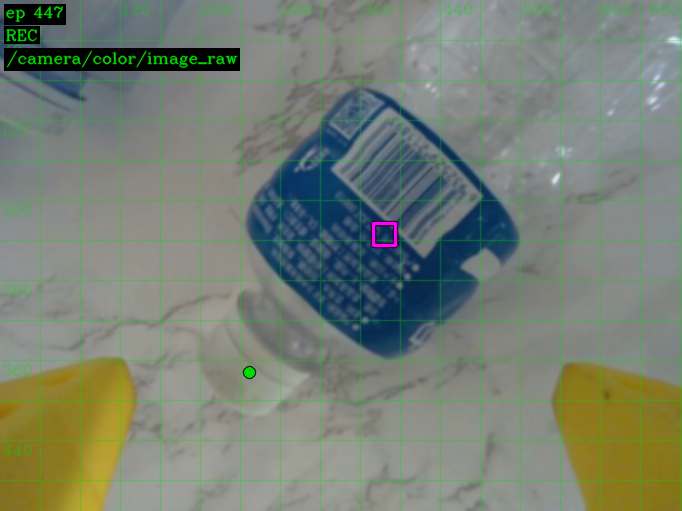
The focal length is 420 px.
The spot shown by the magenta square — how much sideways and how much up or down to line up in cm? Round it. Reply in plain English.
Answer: Move 1 cm to the right and 3 cm up to align with the spot shown by the magenta square.
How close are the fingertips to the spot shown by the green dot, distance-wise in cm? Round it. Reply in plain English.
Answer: The gap is 3 cm.
